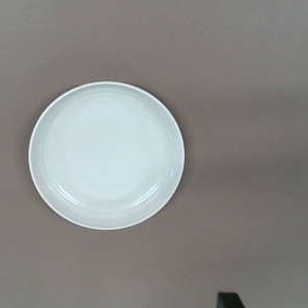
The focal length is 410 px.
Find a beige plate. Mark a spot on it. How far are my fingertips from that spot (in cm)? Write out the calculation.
Where the fingertips would meet: pixel (100, 301), depth ≈ 16.4 cm
Beige plate: pixel (105, 156), depth ≈ 53.9 cm
Ahead = object depth - fingertip depth = 53.9 - 16.4 = 37.5 cm
Right of the fingertips ≈ -1.7 cm
Down from the fingertips ≈ -5.4 cm
Distance = √(ahead² + right² + down²) = √(37.5² + (-1.7)² + (-5.4)²) = 37.9 cm
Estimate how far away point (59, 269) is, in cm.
59.6
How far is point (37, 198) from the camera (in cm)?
56.0
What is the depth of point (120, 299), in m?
0.61
